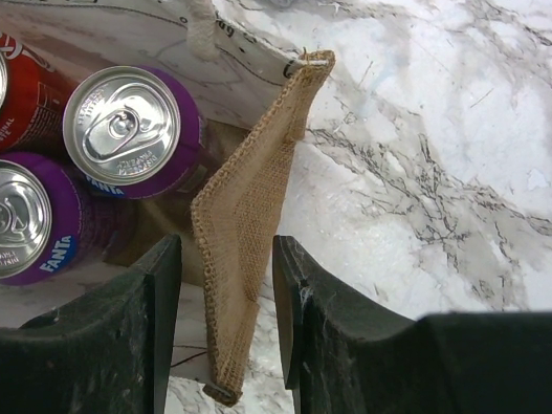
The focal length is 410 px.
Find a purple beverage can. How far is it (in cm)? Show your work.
Position in the image: (19, 221)
Edge pixels: (6, 154), (47, 277)
Span in pixels = √((47 − 6)² + (277 − 154)²) = 130 px
Real span ≈ 6.1 cm
Depth = focal length × real span ÷ span in pixels = 410 × 6.1 ÷ 130 = 19.2 cm
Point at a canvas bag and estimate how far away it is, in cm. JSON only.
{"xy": [91, 19], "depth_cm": 18.4}
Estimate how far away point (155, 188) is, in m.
0.193
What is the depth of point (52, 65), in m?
0.245
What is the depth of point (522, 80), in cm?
28.9
